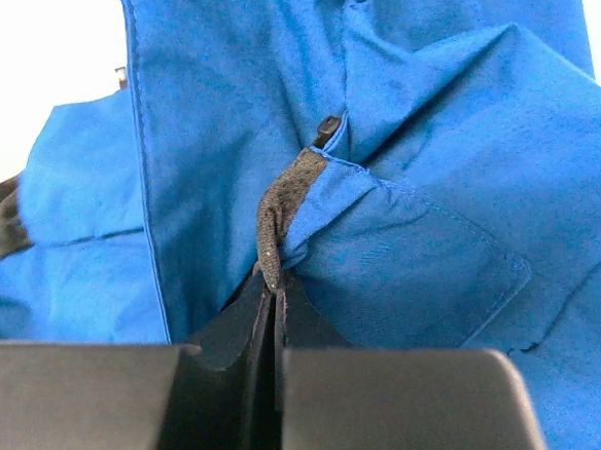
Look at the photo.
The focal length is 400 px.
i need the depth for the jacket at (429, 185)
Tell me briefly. The depth is 12.9 centimeters.
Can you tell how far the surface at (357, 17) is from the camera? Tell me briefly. Depth: 13.7 centimeters.
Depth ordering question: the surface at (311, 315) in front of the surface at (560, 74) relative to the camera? Yes
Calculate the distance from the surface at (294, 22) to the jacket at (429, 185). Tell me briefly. Estimated: 7.4 centimeters.
